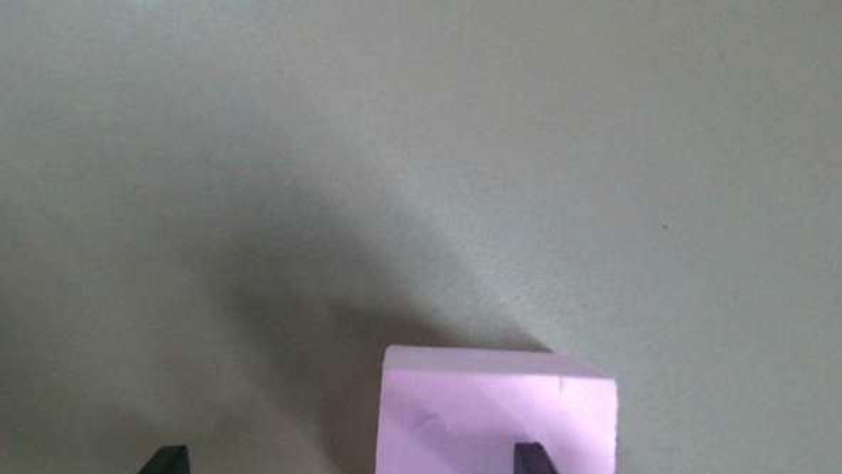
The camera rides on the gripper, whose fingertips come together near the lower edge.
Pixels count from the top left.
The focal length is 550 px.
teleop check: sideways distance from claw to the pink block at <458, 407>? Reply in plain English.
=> To line the gripper up with the pink block at <458, 407>, it needs to move 2.9 cm right.
